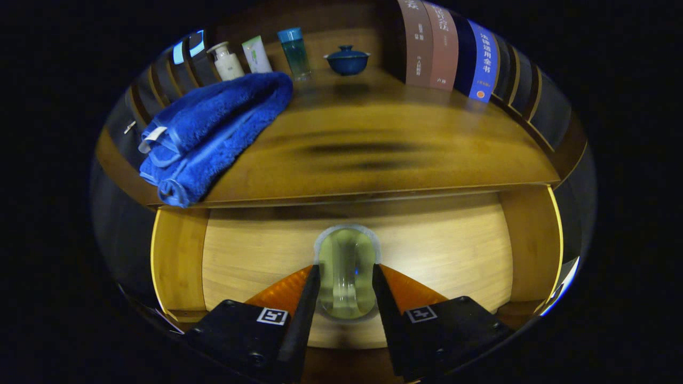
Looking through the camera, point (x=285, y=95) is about 154 millimetres away.
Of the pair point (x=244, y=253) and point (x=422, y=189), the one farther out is point (x=244, y=253).
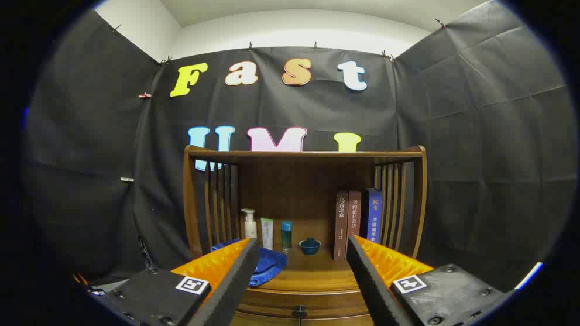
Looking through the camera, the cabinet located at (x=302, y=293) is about 355 millimetres away.
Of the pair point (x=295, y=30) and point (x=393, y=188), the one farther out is point (x=295, y=30).
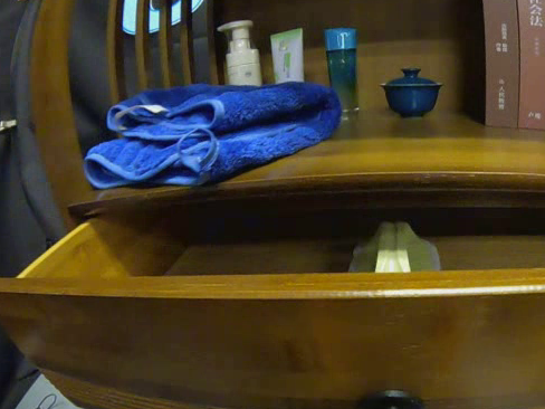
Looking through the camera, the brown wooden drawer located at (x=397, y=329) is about 103 millimetres away.
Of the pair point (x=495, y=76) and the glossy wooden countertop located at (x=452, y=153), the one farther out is point (x=495, y=76).
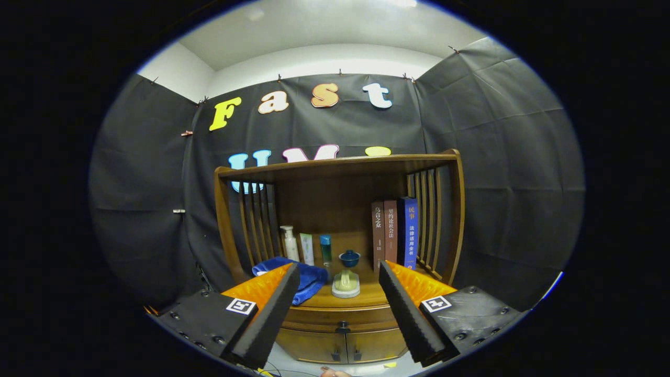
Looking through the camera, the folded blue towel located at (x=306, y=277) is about 398 millimetres away.
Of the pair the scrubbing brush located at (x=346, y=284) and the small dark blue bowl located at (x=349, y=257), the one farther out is the small dark blue bowl.
